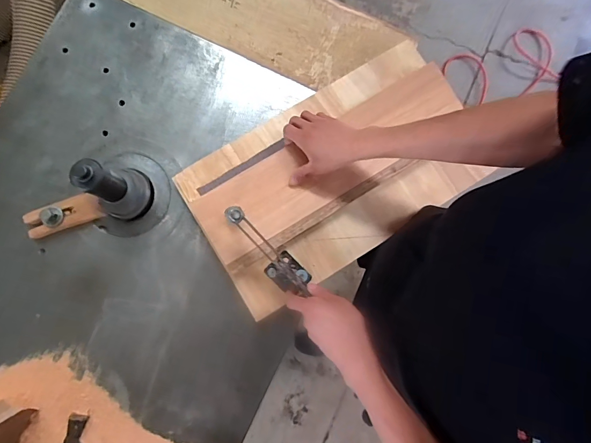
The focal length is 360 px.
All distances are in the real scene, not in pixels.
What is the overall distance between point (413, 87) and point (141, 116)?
514 millimetres

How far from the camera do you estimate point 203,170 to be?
0.627 meters

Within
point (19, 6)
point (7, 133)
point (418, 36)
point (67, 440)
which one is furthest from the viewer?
point (418, 36)

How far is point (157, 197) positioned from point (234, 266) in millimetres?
212

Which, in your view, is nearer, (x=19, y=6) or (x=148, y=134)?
(x=148, y=134)

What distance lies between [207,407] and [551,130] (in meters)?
0.635

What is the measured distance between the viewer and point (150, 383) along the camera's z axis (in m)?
0.611

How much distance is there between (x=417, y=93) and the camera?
2.170 ft

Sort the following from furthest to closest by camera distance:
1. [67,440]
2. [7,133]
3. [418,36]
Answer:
[418,36] → [7,133] → [67,440]

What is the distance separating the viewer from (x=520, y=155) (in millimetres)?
429

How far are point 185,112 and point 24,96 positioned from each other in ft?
1.046

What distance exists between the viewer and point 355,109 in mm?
646

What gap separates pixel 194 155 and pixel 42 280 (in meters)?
0.360

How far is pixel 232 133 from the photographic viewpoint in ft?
2.238

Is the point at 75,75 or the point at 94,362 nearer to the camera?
the point at 94,362

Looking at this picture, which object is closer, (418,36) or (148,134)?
(148,134)

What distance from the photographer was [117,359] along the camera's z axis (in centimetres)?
61.4

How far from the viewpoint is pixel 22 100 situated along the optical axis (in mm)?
670

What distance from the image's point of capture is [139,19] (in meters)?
0.705

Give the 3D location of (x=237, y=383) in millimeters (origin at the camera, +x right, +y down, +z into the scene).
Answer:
(-105, 290, 630)

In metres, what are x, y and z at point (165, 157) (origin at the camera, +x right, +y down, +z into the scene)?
(-0.247, -0.121, 0.660)

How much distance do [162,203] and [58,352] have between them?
317 millimetres

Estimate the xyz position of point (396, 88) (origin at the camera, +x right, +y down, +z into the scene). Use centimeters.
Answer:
(18.2, -24.2, 65.8)
